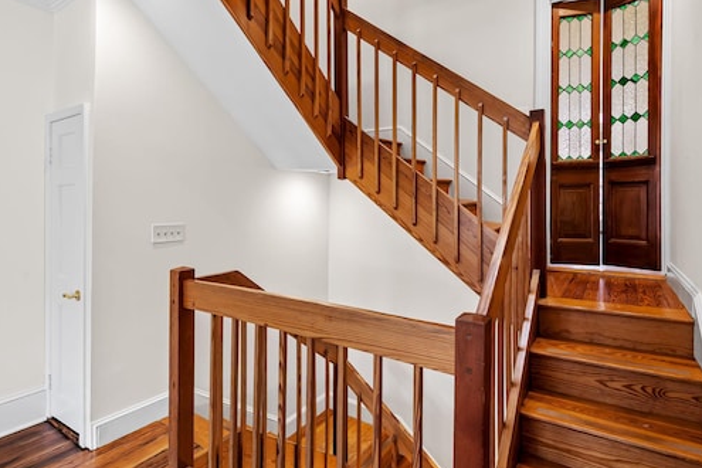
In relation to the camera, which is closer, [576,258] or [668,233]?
[668,233]

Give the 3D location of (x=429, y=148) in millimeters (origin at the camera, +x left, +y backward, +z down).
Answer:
(-681, -3382, -744)

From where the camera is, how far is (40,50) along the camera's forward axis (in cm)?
260

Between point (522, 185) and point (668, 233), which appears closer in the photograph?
point (522, 185)

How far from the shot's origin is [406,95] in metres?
3.52

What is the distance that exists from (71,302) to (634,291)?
130 inches

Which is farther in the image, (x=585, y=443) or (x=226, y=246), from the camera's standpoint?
(x=226, y=246)

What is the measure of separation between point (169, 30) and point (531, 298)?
8.62 feet

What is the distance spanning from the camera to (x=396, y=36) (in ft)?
11.8

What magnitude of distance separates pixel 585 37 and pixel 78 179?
361 cm

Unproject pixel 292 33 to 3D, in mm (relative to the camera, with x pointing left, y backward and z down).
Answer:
(355, -2465, -1252)

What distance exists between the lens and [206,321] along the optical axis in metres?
2.96

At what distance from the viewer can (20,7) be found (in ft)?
8.29

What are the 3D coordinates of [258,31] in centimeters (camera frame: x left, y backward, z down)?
(51, -225, -115)

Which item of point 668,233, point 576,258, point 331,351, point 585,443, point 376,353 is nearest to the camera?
point 376,353

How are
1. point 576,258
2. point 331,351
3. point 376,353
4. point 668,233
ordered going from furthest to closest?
point 576,258, point 668,233, point 331,351, point 376,353

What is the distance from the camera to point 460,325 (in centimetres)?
106

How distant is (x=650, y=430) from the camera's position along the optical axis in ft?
4.87

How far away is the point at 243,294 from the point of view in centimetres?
160

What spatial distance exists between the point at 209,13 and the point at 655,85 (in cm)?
298

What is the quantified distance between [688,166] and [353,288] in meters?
2.77

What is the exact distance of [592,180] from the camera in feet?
9.84

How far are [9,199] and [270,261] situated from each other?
169cm
